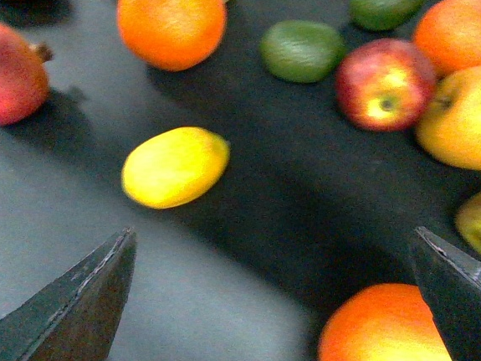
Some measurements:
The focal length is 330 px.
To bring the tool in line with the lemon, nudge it left.
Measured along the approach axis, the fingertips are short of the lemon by 5 inches.
